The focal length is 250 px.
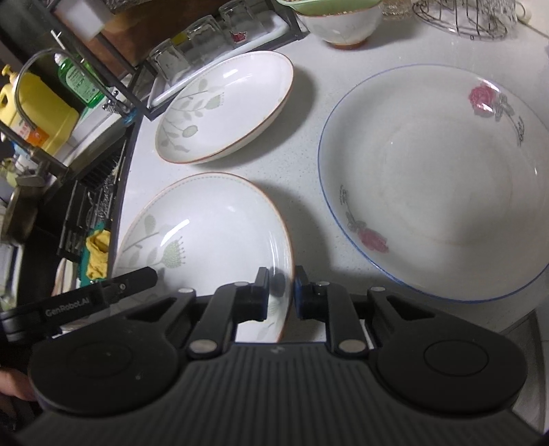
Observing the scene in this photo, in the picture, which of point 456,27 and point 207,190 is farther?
point 456,27

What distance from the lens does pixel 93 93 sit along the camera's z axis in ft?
1.570

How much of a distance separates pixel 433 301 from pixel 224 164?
22.6 cm

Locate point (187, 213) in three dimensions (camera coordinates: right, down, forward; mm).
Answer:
(-80, 3, 216)

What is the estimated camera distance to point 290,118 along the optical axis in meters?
0.254

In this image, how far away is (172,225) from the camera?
0.745ft

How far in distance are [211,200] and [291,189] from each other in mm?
67

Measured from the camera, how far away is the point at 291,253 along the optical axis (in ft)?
0.450

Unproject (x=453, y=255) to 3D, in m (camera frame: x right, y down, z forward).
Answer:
(0.115, 0.030, 0.136)

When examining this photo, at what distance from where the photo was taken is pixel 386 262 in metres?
0.133

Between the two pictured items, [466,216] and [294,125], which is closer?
[466,216]

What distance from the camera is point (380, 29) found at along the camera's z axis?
0.279 m

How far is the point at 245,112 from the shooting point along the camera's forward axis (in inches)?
11.03

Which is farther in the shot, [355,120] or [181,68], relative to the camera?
[181,68]

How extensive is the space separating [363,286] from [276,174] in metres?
0.123

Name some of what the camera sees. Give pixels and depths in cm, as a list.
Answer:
- large rose plate [436, 178]: 16.4 cm

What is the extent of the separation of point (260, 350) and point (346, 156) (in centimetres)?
15.9

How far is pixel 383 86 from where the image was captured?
189 millimetres
